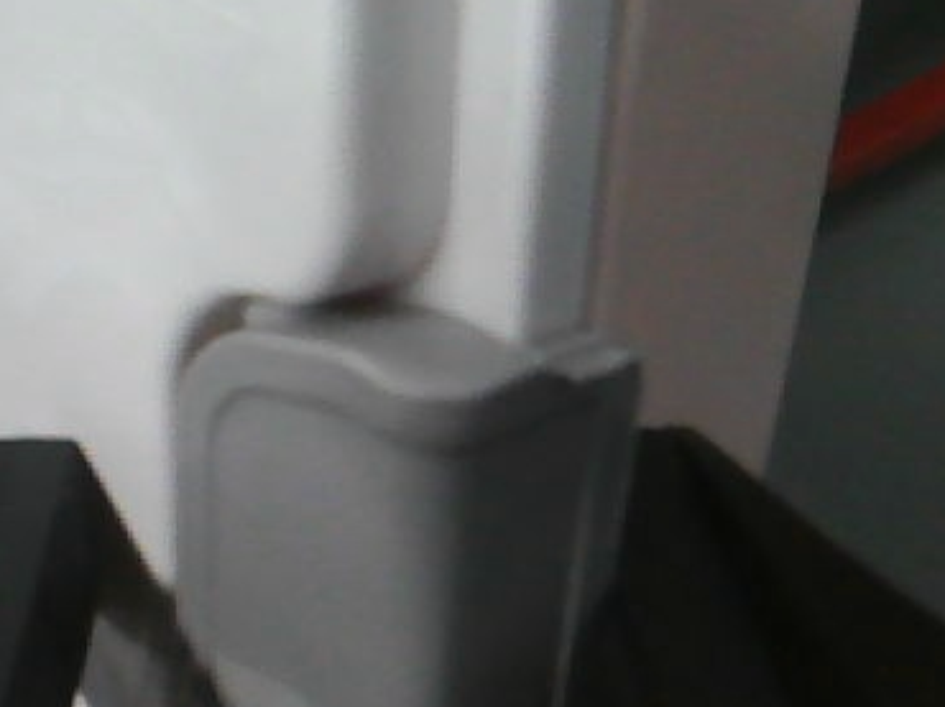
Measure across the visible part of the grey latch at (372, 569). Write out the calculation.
True size ≈ 3.4 cm
Opposite edges: (180, 566), (603, 573)
Size in the image = sqrt((603 - 180)^2 + (573 - 566)^2) = 423 px
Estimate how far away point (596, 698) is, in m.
0.09
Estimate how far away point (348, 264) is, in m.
0.09
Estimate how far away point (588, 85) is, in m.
0.09
